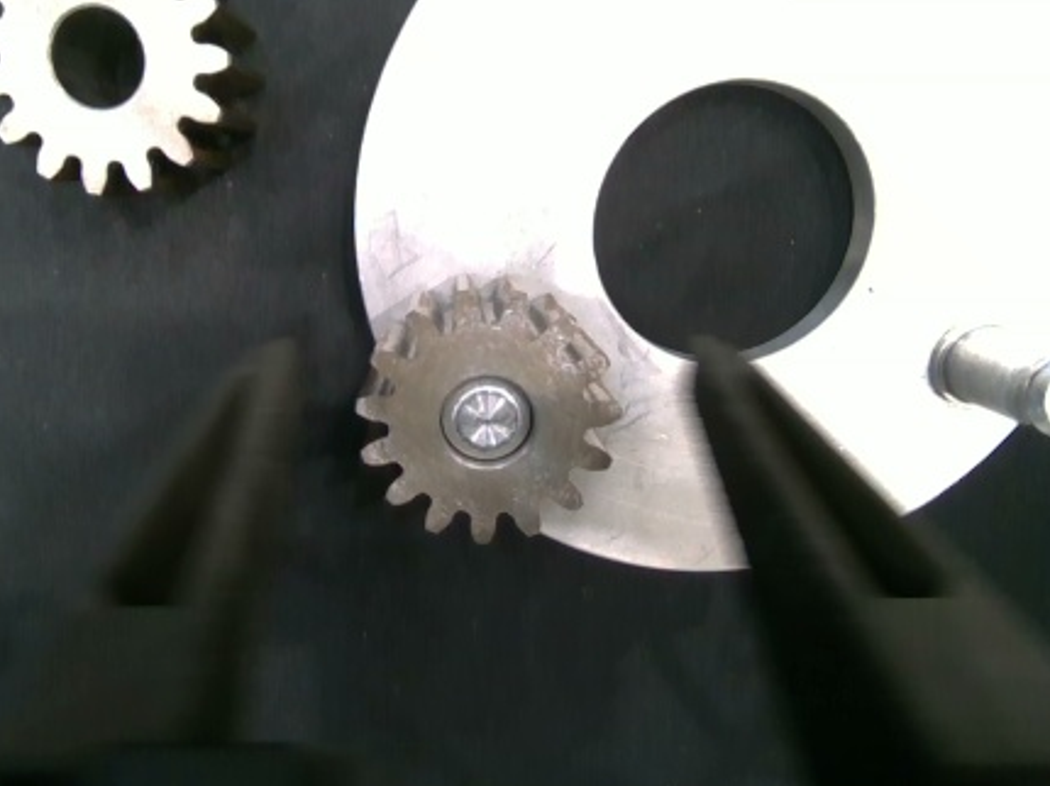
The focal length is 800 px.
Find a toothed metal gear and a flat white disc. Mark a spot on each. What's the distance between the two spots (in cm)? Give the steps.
Toothed metal gear: pixel (484, 416), depth ≈ 12.4 cm
Flat white disc: pixel (992, 106), depth ≈ 13.6 cm
Offset in the image plane ≈ 10.4 cm
Depth offset = 13.6 − 12.4 = 1.2 cm
Distance = √(offset in the image plane² + depth offset²) = √(10.4² + 1.2²) = 10.5 cm
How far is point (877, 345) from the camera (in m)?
0.147
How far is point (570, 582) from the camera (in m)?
0.170
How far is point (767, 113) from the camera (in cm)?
14.3
